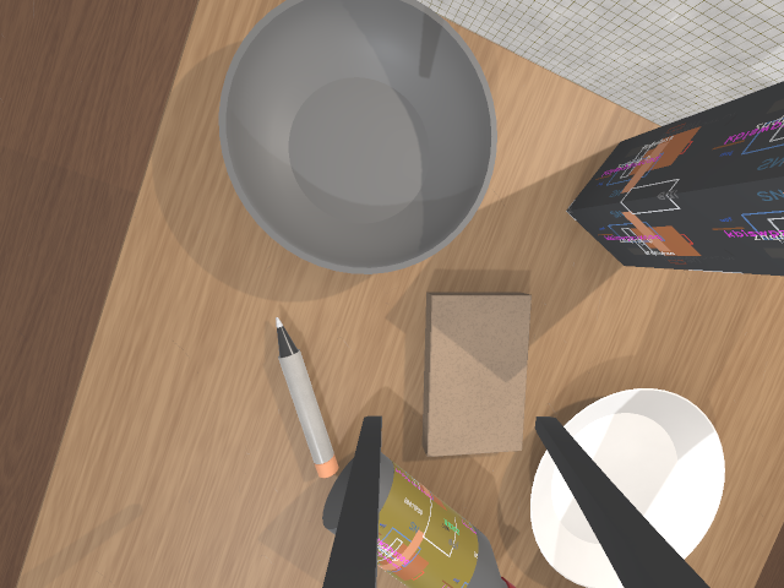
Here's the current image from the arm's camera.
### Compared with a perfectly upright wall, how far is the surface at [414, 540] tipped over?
72 deg

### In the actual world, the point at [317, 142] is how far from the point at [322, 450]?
0.24 meters

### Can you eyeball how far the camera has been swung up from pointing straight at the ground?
11 deg

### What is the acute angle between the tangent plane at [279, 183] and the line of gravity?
56 deg

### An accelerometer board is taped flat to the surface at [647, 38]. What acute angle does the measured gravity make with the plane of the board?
0 deg

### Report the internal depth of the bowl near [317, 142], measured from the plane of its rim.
0.04 meters

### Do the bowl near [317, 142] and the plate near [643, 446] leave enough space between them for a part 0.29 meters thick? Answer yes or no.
No

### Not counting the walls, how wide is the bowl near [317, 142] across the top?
0.17 meters

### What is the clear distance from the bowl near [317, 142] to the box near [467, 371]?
0.04 meters

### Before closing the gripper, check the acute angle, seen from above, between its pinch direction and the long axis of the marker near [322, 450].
74 deg

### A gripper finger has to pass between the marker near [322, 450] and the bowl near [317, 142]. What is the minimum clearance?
0.06 meters

